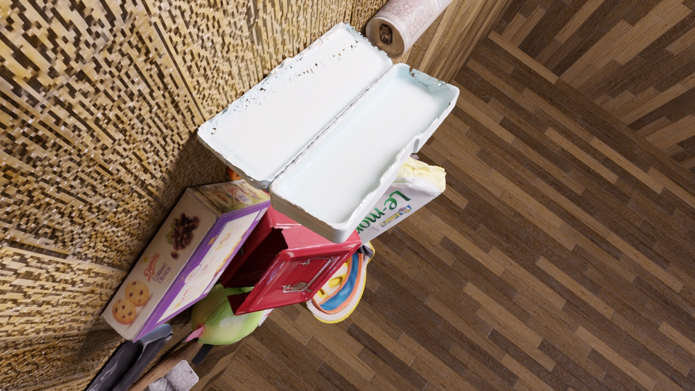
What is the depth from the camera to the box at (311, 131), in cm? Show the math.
Opposite edges: (405, 64), (283, 214)
True size parallel to the image plane ≈ 15.6 cm
Apparent size = √((405 − 283)² + (214 − 64)²) = 193 px
Focal length ≈ 500 px
Distance = focal length × true size / apparent size = 500 × 15.6 / 193 = 40.4 cm
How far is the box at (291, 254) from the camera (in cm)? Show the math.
Opposite edges: (234, 313), (357, 233)
True size parallel to the image plane ≈ 18.5 cm
Apparent size = √((357 − 234)² + (313 − 233)²) = 147 px
Distance = focal length × true size / apparent size = 500 × 18.5 / 147 = 62.9 cm
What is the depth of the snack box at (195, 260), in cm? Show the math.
Opposite edges: (241, 180), (127, 340)
True size parallel to the image plane ≈ 19.2 cm
Apparent size = √((241 − 127)² + (340 − 180)²) = 196 px
Distance = focal length × true size / apparent size = 500 × 19.2 / 196 = 49.0 cm
